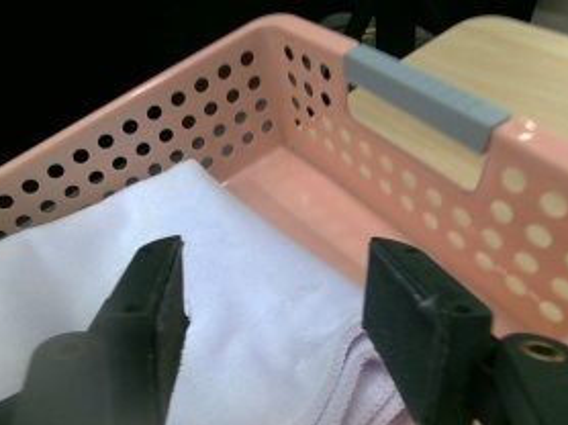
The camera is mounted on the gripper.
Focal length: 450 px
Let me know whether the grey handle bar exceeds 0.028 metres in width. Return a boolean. False
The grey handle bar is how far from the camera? About 0.175 metres
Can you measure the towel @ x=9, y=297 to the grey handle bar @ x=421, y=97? About 0.189 metres
